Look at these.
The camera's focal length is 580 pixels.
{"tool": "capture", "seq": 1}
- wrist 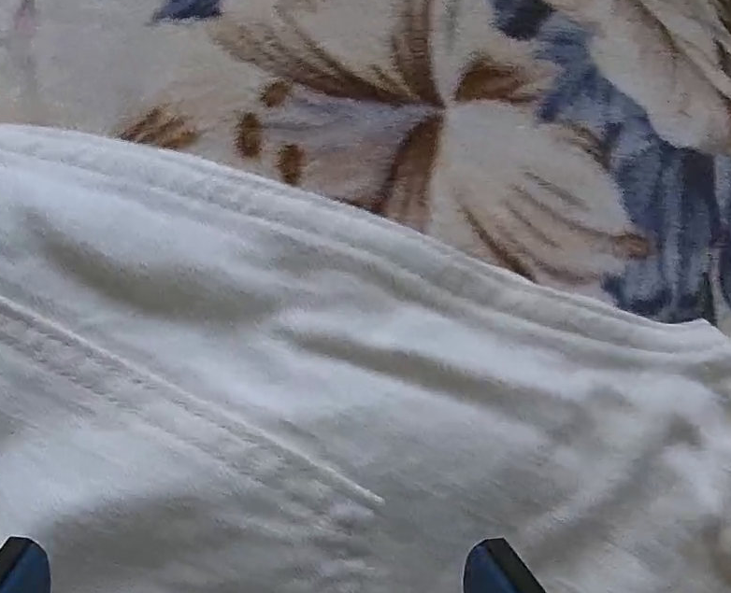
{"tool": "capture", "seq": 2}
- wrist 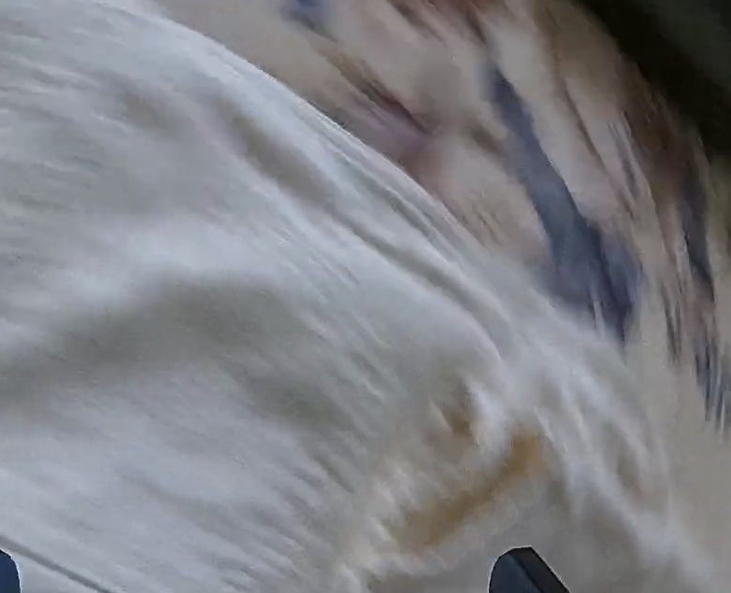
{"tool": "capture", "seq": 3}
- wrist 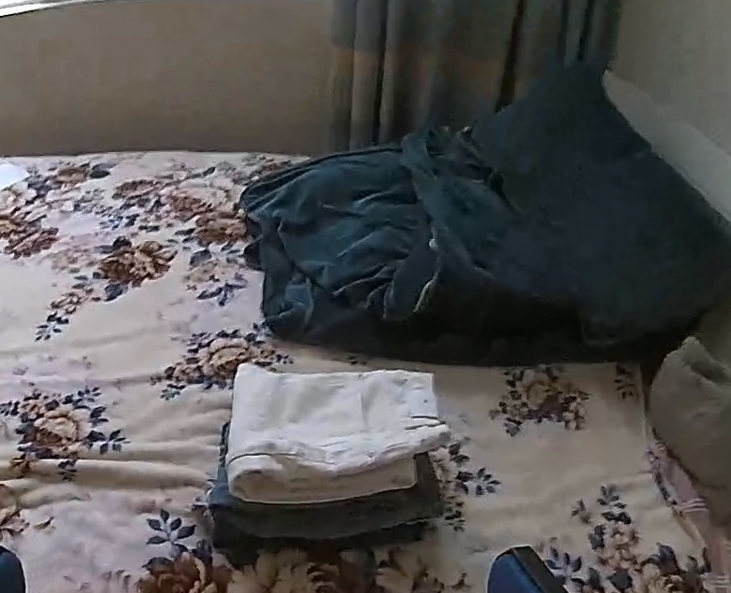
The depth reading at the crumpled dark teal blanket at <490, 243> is 110.5 cm.
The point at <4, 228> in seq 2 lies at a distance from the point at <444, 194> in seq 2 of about 16.4 cm.
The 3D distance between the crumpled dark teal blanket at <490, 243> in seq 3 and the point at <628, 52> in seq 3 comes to 97.3 cm.
